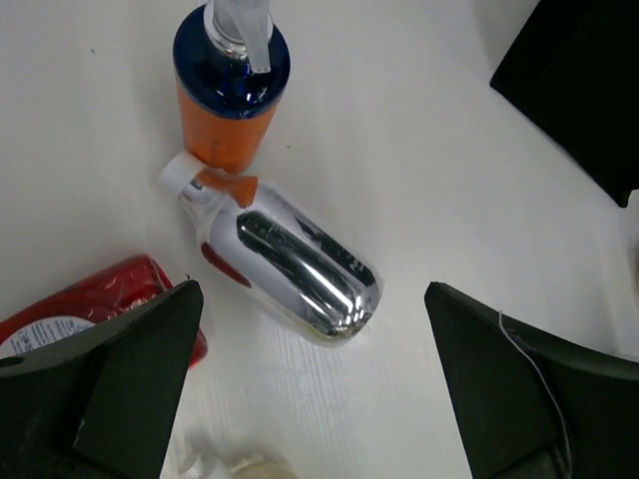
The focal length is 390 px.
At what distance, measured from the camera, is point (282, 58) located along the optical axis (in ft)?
0.61

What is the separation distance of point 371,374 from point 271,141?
215 millimetres

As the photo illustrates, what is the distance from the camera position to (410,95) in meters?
0.36

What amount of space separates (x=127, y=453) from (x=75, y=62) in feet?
0.98

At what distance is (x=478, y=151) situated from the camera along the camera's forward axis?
0.38 metres

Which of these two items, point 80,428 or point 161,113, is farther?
point 161,113

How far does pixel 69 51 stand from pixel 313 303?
25.8 cm

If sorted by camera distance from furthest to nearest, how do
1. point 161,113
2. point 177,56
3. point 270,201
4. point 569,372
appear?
1. point 161,113
2. point 270,201
3. point 177,56
4. point 569,372

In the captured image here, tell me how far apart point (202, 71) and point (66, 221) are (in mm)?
176

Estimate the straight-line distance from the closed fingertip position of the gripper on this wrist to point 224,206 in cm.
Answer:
12.6

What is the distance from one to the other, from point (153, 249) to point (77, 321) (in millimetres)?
75

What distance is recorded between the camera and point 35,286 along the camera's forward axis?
26.7cm

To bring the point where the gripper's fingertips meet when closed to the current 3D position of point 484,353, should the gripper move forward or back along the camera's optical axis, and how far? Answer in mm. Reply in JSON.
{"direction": "back", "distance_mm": 50}

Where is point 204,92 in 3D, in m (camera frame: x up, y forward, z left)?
(0.069, 0.177, 0.054)

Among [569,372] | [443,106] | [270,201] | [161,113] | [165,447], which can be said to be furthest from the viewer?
[443,106]

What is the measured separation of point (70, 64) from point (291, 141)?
0.17 m

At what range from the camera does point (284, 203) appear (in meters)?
0.26

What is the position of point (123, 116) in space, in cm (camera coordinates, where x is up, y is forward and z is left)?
(9.6, 29.2, 15.0)

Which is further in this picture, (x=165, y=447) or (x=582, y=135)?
(x=582, y=135)

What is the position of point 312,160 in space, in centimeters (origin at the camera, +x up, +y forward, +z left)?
(7.1, 33.2, 0.8)

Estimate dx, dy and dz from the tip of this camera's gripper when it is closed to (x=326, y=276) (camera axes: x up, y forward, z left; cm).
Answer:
(-0.3, 11.1, -0.6)

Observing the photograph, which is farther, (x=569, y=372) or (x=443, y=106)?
(x=443, y=106)

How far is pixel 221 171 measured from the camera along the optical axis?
26.5 cm

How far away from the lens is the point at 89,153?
0.28 m

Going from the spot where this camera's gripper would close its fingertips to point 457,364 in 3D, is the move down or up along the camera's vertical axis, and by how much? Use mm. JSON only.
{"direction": "down", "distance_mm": 18}

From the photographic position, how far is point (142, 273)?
0.25 metres

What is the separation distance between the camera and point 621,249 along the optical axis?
0.43m
